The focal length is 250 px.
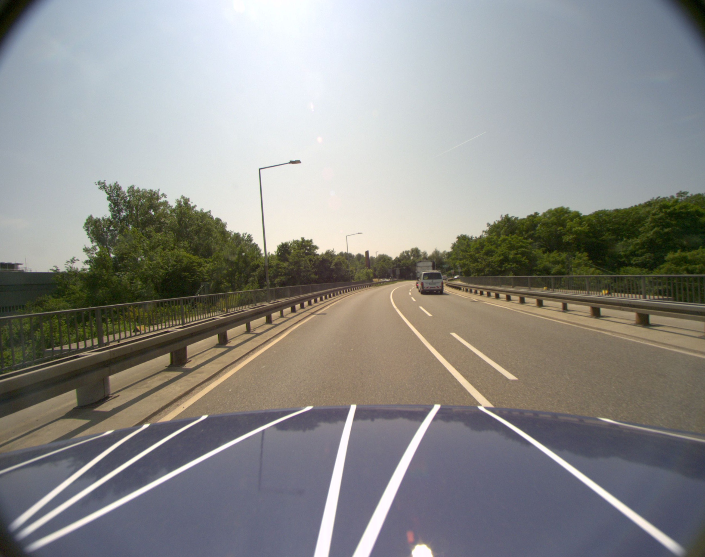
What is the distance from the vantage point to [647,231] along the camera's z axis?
49.9 meters

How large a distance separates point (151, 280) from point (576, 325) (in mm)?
47655

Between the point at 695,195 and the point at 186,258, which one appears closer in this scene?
the point at 186,258

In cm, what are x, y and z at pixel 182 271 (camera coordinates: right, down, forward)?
(-3032, -167, 4388)

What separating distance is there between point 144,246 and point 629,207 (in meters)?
94.6

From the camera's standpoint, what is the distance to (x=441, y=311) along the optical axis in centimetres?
1126

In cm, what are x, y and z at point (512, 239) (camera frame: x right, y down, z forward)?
(3380, -891, 5277)

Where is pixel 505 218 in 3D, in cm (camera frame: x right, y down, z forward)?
(4022, -1658, 6570)

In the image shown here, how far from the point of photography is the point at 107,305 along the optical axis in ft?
103

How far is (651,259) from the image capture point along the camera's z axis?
48.6 meters

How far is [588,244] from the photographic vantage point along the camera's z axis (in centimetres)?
5819

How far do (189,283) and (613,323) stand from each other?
4909 cm

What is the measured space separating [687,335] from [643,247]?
226ft

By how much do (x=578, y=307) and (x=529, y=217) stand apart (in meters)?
69.3

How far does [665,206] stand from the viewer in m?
48.9

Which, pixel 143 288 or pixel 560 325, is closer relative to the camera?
pixel 560 325

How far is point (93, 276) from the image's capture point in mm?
29602

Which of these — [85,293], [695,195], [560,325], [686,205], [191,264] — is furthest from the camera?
[695,195]

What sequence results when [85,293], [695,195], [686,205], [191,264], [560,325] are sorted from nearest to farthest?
1. [560,325]
2. [85,293]
3. [191,264]
4. [686,205]
5. [695,195]

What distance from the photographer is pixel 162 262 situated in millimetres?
34870

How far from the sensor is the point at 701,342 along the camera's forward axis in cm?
506

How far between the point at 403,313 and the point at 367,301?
19.0 ft

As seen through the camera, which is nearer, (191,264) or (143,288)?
(143,288)
